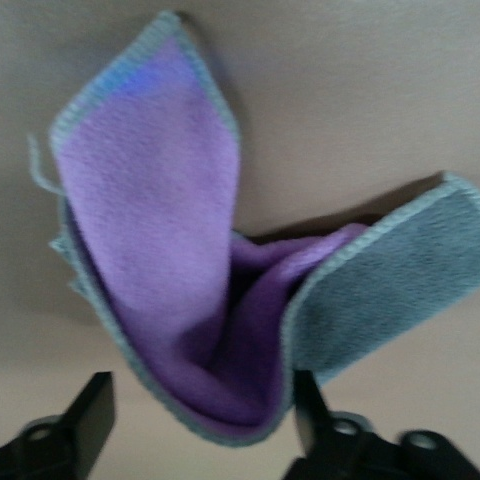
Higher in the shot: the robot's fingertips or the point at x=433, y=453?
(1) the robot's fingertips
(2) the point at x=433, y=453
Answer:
1
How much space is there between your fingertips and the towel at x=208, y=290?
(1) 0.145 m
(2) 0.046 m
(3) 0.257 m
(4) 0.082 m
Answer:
2
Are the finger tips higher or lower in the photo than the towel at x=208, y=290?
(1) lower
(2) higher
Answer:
1
